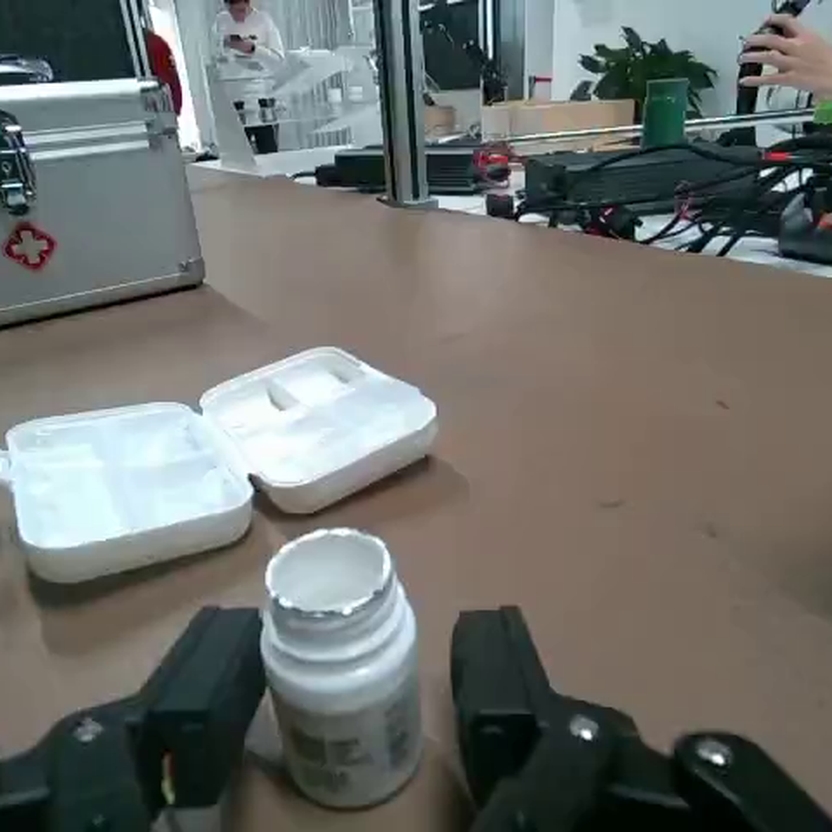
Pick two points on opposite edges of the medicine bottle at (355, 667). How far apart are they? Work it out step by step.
Actual size ≈ 3.1 cm
Edge pixels: (265, 672), (417, 664)
Size in pixels = √((417 − 265)² + (672 − 664)²) = 152 px
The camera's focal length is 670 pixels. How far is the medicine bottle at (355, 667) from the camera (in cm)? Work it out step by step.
Distance from the camera = focal length × actual size ÷ size in pixels = 670 × 3.1 ÷ 152 = 13.7 cm
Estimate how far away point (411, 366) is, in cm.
37.2
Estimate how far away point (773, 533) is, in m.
0.22
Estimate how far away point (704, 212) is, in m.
0.67
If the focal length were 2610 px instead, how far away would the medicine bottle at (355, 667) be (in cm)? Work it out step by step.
Distance from the camera = focal length × actual size ÷ size in pixels = 2610 × 3.1 ÷ 152 = 53.2 cm
